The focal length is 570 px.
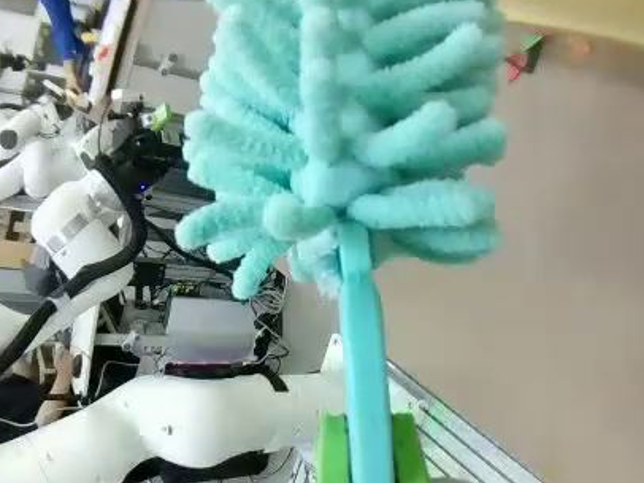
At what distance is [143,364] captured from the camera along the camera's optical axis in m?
2.437

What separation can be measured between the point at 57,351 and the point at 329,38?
2.551 metres

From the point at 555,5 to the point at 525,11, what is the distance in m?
0.027

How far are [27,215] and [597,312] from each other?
9.605 ft

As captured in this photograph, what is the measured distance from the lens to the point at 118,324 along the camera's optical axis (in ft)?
7.593

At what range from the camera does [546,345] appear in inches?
20.59

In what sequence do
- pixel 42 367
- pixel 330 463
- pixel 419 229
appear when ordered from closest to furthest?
pixel 330 463 → pixel 419 229 → pixel 42 367

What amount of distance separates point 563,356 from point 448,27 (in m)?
0.446

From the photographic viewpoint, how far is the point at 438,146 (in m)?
0.145

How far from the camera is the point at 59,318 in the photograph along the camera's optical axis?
29.92 inches

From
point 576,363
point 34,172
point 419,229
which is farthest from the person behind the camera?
point 34,172

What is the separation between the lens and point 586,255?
0.501m

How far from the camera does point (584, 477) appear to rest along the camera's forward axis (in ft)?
1.523

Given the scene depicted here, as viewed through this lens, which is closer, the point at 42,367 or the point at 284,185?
the point at 284,185

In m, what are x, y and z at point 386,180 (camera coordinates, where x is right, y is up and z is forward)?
(0.017, 0.016, 0.148)

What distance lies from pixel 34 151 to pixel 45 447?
4.819 ft

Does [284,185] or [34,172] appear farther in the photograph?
[34,172]

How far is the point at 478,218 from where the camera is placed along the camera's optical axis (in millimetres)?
139

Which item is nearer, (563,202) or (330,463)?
(330,463)

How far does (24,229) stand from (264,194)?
10.082 ft

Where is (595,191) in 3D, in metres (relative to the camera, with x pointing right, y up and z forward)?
(0.259, 0.052, 0.499)

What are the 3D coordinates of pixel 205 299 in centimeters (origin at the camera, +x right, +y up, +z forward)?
(-50.9, -24.7, 244.6)

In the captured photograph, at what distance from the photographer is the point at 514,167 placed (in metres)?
0.581
